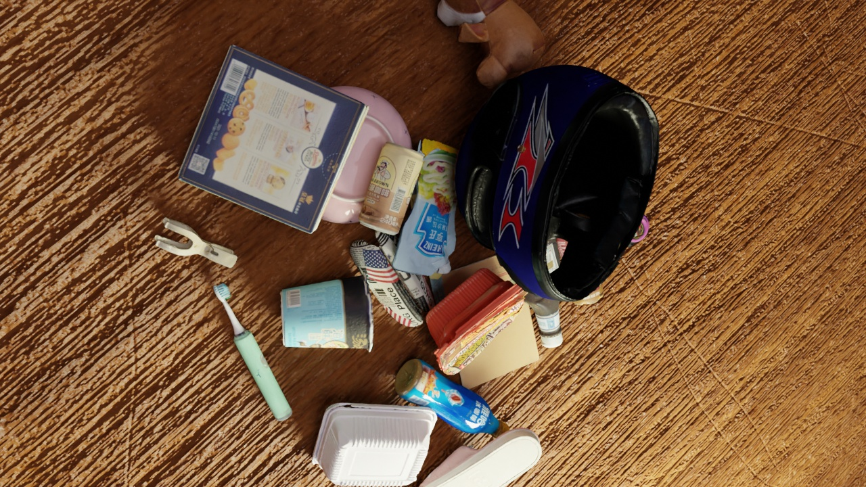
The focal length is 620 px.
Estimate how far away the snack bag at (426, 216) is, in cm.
89.6
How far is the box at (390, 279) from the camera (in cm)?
91.2
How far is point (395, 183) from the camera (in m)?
0.807
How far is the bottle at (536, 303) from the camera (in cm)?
102.0
